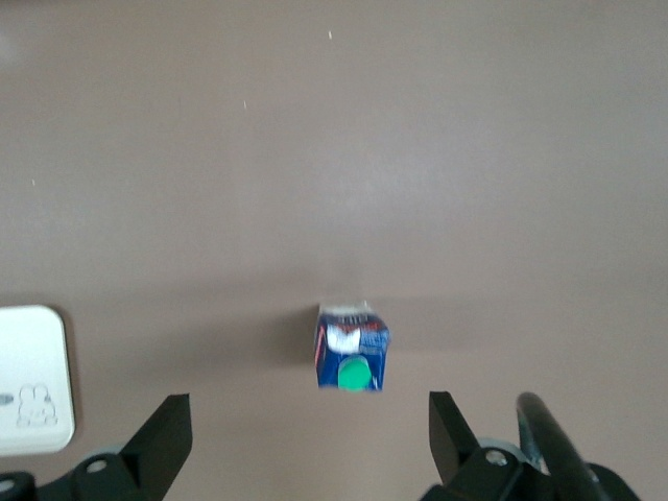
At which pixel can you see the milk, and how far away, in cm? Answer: <353, 349>, 40.5 centimeters
